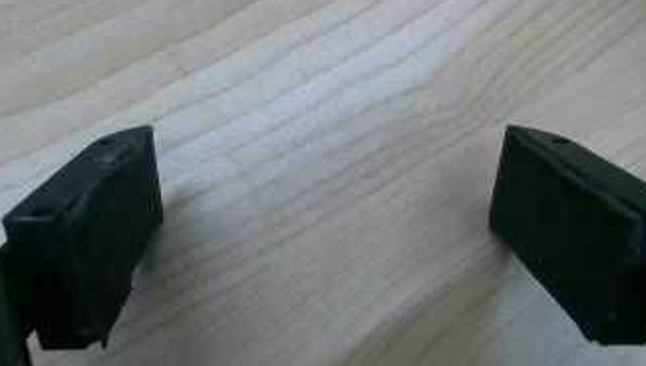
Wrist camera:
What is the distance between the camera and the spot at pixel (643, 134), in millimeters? 116
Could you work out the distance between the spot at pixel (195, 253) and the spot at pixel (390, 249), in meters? 0.044
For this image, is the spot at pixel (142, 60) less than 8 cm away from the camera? no
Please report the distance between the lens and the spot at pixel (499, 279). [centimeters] 10.0
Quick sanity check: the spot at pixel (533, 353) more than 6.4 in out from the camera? no
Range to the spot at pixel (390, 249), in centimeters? 10.0
